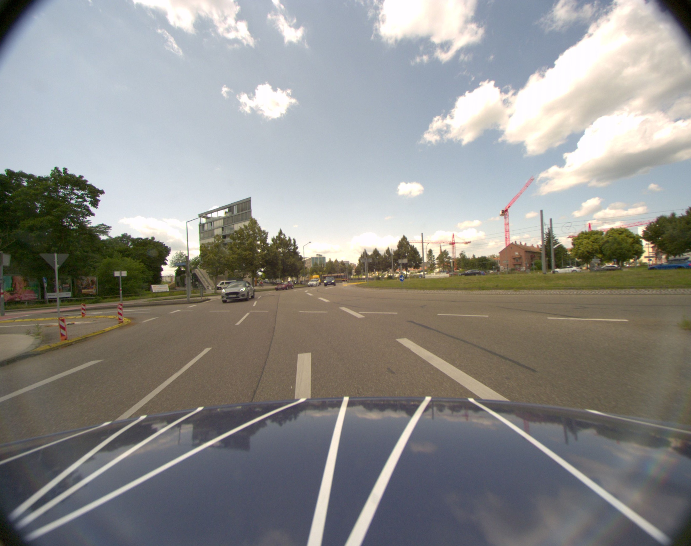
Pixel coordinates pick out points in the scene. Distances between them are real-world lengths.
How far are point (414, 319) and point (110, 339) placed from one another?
10.0m

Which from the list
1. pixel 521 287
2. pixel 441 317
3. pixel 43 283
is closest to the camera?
pixel 441 317

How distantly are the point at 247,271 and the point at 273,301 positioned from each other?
2680 centimetres

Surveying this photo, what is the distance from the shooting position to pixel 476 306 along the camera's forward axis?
10.1 m

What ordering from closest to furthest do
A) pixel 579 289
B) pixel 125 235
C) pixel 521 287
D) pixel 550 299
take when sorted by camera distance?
pixel 550 299, pixel 579 289, pixel 521 287, pixel 125 235

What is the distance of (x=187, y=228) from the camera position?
30.7 meters

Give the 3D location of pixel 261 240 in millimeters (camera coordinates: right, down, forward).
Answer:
(-15254, -6265, 43151)

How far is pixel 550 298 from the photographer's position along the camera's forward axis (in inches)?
433

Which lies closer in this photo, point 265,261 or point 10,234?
point 10,234

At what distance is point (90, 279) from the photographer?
33894 millimetres

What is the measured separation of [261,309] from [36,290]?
31.6 metres

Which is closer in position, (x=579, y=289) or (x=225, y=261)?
(x=579, y=289)

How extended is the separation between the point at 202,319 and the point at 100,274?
40.3 meters

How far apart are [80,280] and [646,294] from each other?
4944 cm

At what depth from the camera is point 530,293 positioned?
12.5m

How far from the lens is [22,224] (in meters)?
26.8

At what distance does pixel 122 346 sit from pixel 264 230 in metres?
40.8

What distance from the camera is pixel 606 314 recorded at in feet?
23.7

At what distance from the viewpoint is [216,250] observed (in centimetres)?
3789

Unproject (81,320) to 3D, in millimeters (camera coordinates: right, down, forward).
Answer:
(-14136, 2411, 12947)

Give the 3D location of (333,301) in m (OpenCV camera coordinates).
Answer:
(-0.81, 1.58, 15.10)

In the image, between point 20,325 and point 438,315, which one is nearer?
point 438,315

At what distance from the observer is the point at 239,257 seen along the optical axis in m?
40.8
